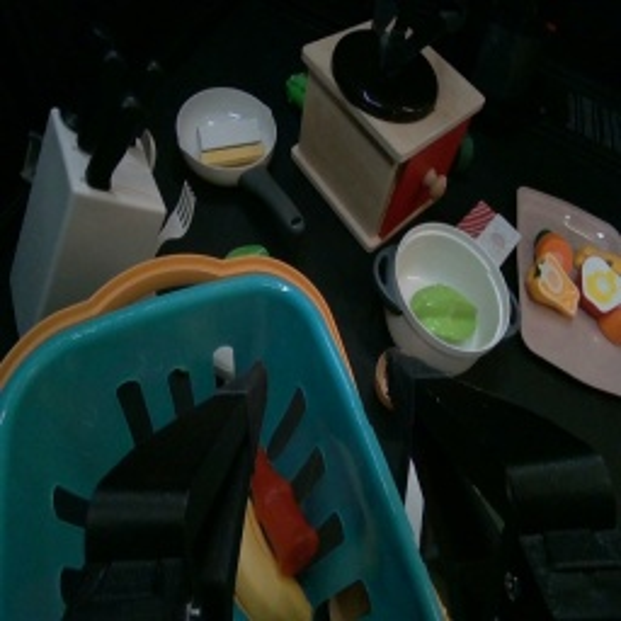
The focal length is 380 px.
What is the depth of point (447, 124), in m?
0.375
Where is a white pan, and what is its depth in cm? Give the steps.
Pixel: (202, 107)
Edges: (232, 184), (273, 118)
Apparent size = √((273 - 232)² + (184 - 118)²) = 78 px
Real size ≈ 8.9 cm
Depth = focal length × real size / apparent size = 380 × 8.9 / 78 = 43.4 cm
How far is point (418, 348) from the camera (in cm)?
35.1
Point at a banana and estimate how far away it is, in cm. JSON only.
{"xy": [263, 593], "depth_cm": 24.1}
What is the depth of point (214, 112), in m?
0.454
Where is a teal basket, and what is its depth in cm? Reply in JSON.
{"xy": [64, 423], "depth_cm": 21.2}
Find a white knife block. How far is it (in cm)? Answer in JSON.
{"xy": [73, 238], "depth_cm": 25.8}
